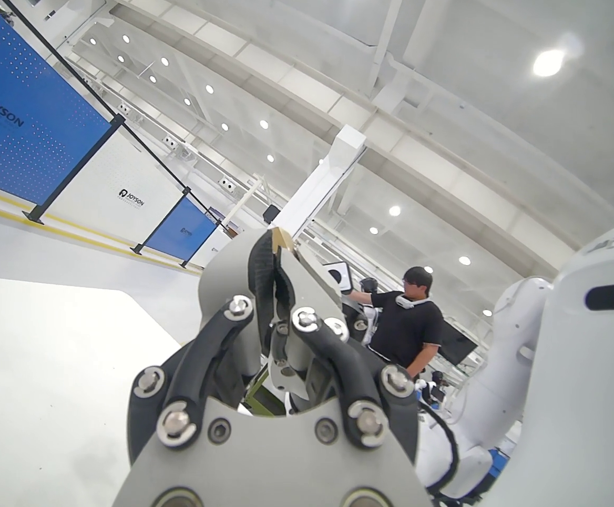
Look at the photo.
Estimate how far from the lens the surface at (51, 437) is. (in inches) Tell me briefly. Looking through the camera, the surface at (51, 437) is about 9.0 in away.
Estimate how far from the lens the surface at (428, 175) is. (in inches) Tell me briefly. Measured from the camera, the surface at (428, 175) is 213.1 in away.
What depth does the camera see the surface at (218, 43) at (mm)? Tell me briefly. The z-distance from the camera to the surface at (218, 43) is 5767 mm.
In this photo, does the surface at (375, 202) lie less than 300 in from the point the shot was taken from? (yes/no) yes
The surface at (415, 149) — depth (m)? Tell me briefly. Looking through the camera, the surface at (415, 149) is about 5.464 m away.
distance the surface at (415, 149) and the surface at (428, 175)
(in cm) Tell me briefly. The surface at (415, 149) and the surface at (428, 175) sit about 61.8 cm from each other.
